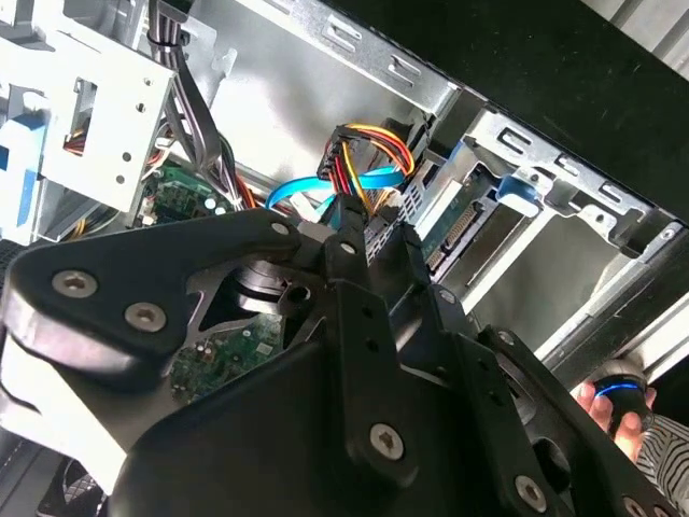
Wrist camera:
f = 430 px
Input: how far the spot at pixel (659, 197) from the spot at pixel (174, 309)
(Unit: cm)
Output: Estimated: 17 centimeters.
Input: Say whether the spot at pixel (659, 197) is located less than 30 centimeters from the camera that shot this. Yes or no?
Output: yes
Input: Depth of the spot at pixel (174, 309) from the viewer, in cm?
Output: Maybe 7 centimeters.
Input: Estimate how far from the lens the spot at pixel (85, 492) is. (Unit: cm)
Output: I'd say 33 centimeters.
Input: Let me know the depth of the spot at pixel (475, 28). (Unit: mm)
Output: It's 126 millimeters away.
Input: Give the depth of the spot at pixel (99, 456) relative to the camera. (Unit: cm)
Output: Maybe 6 centimeters.
